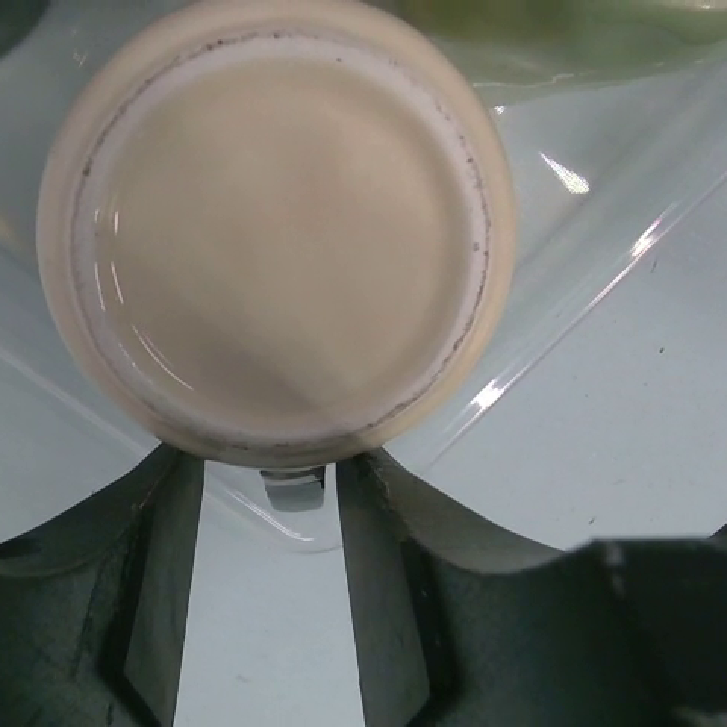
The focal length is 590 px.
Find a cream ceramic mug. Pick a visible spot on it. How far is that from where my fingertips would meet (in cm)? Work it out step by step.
Where the fingertips would meet: pixel (272, 438), depth ~ 14.9 cm
Cream ceramic mug: pixel (279, 211), depth ~ 10.4 cm
Forward = object depth - fingertip depth = 10.4 - 14.9 = -4.5 cm
Right of the fingertips ~ 0.2 cm
Down from the fingertips ~ -4.5 cm
Distance = sqrt(forward**2 + right**2 + down**2) = sqrt((-4.5)**2 + 0.2**2 + (-4.5)**2) = 6.4 cm
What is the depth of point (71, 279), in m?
0.105
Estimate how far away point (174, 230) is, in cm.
10.4
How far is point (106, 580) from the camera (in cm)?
6.7
